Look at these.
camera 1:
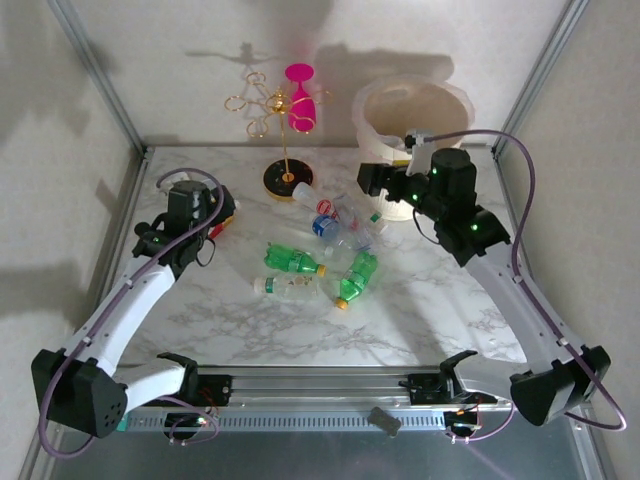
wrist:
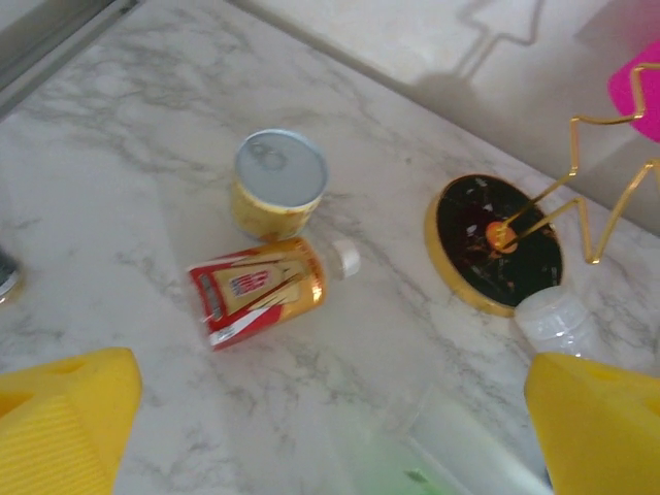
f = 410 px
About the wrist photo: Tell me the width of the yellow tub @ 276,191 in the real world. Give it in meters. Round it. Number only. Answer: 0.07
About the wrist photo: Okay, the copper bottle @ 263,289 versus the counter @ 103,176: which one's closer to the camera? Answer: copper bottle
